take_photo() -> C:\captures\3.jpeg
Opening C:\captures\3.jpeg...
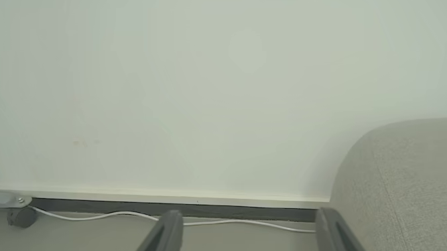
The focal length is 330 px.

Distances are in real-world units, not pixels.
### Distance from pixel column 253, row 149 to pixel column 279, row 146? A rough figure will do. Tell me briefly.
approx 6 cm

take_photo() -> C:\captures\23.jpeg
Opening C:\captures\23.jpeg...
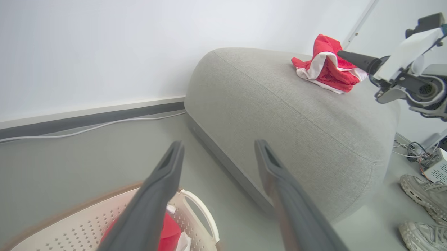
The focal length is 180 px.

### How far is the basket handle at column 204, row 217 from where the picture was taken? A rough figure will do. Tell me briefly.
31 cm.

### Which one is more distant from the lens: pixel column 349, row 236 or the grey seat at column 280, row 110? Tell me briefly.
Pixel column 349, row 236, by depth.

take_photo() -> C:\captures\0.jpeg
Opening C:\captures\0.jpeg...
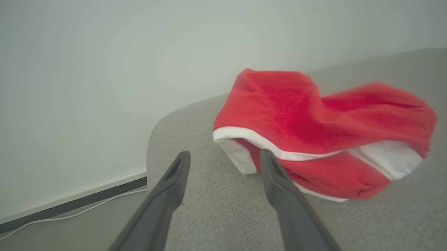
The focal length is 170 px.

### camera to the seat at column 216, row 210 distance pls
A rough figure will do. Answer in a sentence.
It's about 17 cm away.

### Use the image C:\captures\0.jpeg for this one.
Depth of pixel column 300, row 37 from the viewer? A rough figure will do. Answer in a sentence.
I'd estimate 55 cm.

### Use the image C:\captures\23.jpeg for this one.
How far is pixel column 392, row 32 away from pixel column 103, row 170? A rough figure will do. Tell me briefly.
Best guess: 180 cm.

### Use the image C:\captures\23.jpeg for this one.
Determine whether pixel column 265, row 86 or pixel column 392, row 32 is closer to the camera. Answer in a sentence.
It looks like pixel column 265, row 86 is nearer.

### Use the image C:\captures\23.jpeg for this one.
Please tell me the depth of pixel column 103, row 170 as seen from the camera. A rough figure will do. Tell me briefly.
Looks like 48 cm.

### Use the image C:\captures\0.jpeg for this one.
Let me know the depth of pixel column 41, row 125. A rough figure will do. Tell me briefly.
45 cm, roughly.

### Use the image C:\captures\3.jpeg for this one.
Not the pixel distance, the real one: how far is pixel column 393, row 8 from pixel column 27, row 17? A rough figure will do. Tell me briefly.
65 cm

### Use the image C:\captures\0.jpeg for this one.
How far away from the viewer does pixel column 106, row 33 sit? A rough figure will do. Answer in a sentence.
It's about 41 cm away.

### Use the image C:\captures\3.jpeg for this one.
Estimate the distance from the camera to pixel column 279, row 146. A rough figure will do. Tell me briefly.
Looks like 72 cm.

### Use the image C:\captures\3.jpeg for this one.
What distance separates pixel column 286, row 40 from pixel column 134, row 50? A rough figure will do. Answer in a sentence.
It's about 28 cm.

